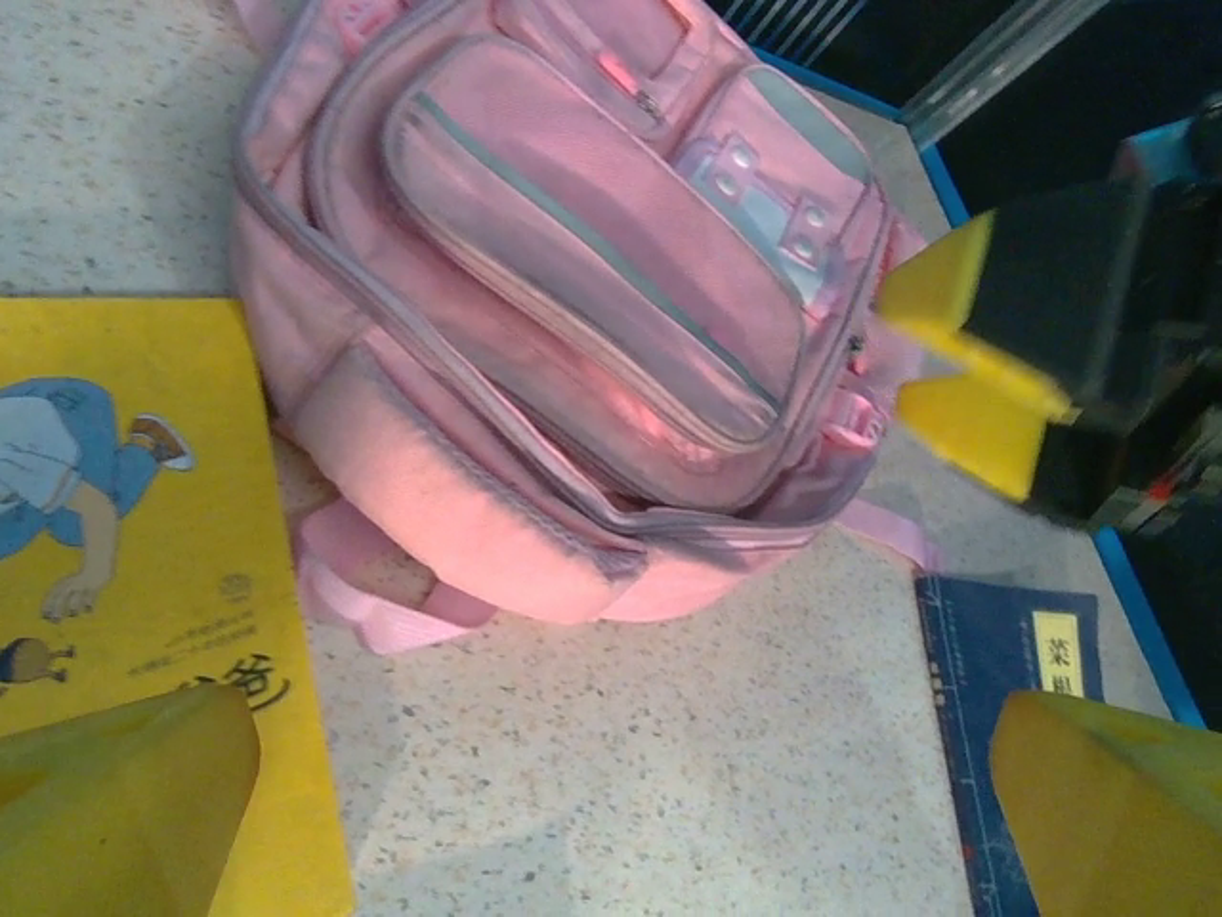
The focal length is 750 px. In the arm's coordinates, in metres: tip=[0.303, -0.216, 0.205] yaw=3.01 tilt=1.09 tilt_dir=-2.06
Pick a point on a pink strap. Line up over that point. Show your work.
Pink strap: at (337, 539)
Where the gripper would land: (300, 806)
Gap right in the picture ≈ -0.004 m
Gap up in the picture ≈ 0.088 m
Picture right, in the arm's axes = (cos(yaw), sin(yaw)) = (cos(3.01), sin(3.01)) = (-0.991, 0.131)
Picture up, in the arm's axes = (-sin(yaw), cos(yaw)) = (-0.131, -0.991)
Move = gap right × picture right + gap up × picture up = -0.004 × (-0.991, 0.131) + 0.088 × (-0.131, -0.991) = (-0.008, -0.088) m
Target = tip + move = (0.303, -0.216) + (-0.008, -0.088) = (0.295, -0.304) m
Length of the move = √((-0.008)² + (-0.088)²) = 0.088 m
Already lined up (within 0.02 m)? 0.088 ≥ 0.02, so no
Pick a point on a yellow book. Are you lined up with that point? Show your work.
Yellow book: at (146, 564)
Where the gripper would land: (300, 806)
Gap right in the picture ≈ -0.059 m
Gap up in the picture ≈ 0.065 m
Picture right, in the arm's axes = (cos(yaw), sin(yaw)) = (cos(3.01), sin(3.01)) = (-0.991, 0.131)
Picture up, in the arm's axes = (-sin(yaw), cos(yaw)) = (-0.131, -0.991)
Move = gap right × picture right + gap up × picture up = -0.059 × (-0.991, 0.131) + 0.065 × (-0.131, -0.991) = (0.050, -0.072) m
Target = tip + move = (0.303, -0.216) + (0.050, -0.072) = (0.353, -0.288) m
Length of the move = √(0.050² + (-0.072)²) = 0.088 m
Lined up (within 0.02 m)? 0.088 ≥ 0.02, so no
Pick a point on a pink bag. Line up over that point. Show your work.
Pink bag: at (562, 256)
Where the gripper would land: (300, 806)
Gap right in the picture ≈ 0.054 m
Gap up in the picture ≈ 0.211 m
Picture right, in the arm's axes = (cos(yaw), sin(yaw)) = (cos(3.01), sin(3.01)) = (-0.991, 0.131)
Picture up, in the arm's axes = (-sin(yaw), cos(yaw)) = (-0.131, -0.991)
Move = gap right × picture right + gap up × picture up = 0.054 × (-0.991, 0.131) + 0.211 × (-0.131, -0.991) = (-0.081, -0.202) m
Target = tip + move = (0.303, -0.216) + (-0.081, -0.202) = (0.222, -0.418) m
Length of the move = √((-0.081)² + (-0.202)²) = 0.218 m
Already lined up (within 0.02 m)? 0.218 ≥ 0.02, so no
